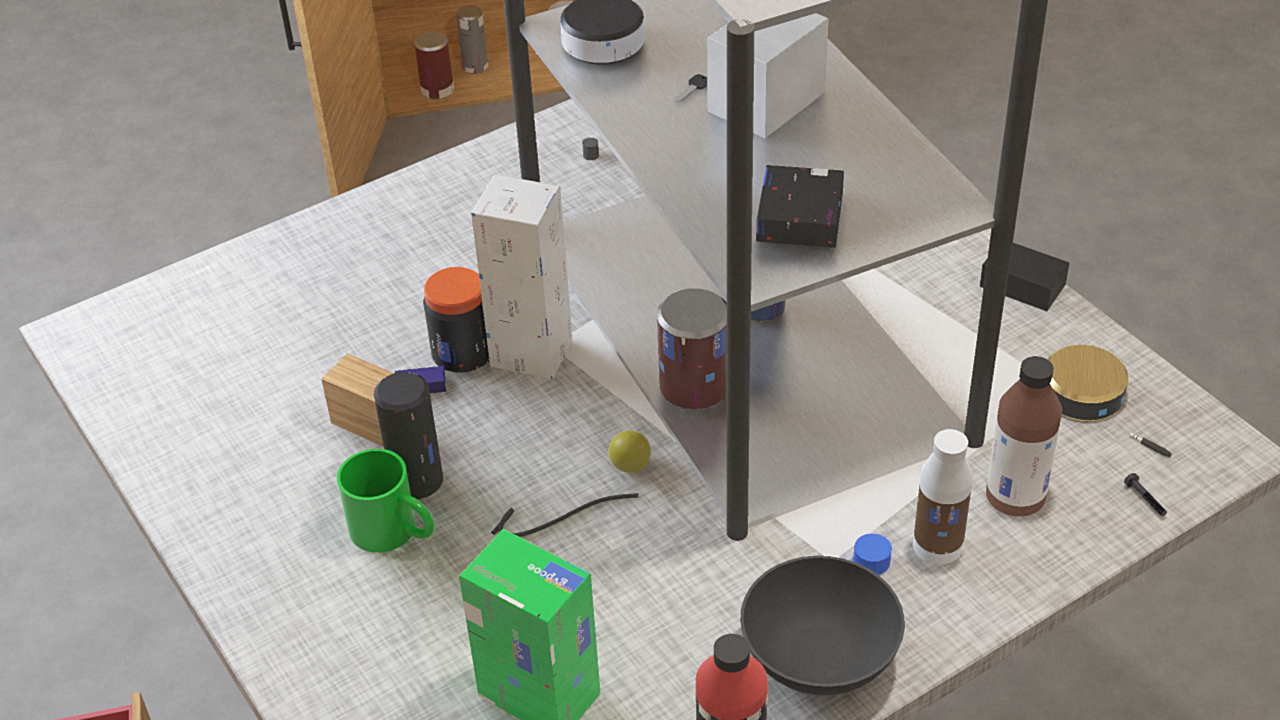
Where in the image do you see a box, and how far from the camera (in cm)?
[531,630], 148.1 cm

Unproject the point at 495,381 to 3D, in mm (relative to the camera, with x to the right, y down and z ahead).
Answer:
(-154, 23, 1907)

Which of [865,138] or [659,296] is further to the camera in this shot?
[659,296]

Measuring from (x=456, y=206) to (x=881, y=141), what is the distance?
2.013 ft

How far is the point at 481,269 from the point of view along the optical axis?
1825 mm

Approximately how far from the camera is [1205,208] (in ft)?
10.685

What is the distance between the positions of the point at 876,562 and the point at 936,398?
0.793 ft

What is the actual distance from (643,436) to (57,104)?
88.48 inches

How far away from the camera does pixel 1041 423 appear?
1.661 meters

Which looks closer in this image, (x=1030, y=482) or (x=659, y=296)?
(x=1030, y=482)

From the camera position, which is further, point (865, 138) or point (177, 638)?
point (177, 638)

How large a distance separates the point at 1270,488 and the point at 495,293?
2.640 feet

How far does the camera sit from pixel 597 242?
2054 mm

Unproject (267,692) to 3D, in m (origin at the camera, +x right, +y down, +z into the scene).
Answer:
(-0.338, 0.302, 1.625)

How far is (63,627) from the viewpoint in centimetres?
264.9

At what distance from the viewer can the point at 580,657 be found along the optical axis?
5.057 ft

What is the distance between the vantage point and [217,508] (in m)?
1.789

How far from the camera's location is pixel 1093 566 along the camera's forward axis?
1699 millimetres
